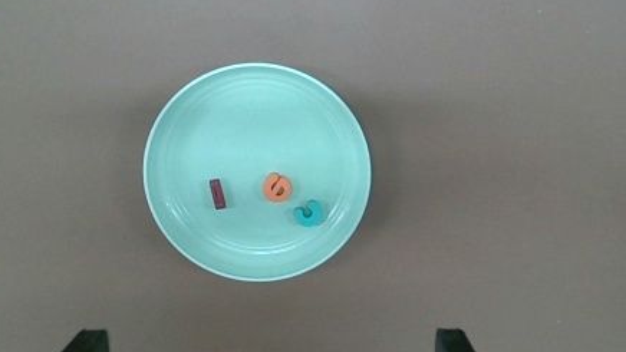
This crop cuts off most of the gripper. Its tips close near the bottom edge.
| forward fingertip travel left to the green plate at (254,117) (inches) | 13.2 |
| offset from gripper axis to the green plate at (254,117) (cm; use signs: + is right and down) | (-3.8, -4.6) |
